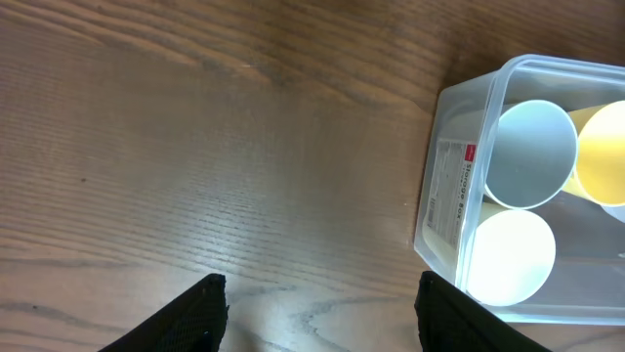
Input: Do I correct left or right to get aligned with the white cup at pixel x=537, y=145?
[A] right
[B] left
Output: [A] right
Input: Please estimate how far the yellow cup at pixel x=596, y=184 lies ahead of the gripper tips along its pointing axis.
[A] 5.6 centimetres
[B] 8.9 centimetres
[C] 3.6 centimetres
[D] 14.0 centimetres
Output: [D] 14.0 centimetres
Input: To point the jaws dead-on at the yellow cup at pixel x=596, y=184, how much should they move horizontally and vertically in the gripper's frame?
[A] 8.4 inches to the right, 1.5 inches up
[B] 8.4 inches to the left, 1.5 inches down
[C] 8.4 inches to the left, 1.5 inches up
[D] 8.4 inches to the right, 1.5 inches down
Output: [D] 8.4 inches to the right, 1.5 inches down
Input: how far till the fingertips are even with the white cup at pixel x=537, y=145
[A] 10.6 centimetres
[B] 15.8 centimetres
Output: [B] 15.8 centimetres
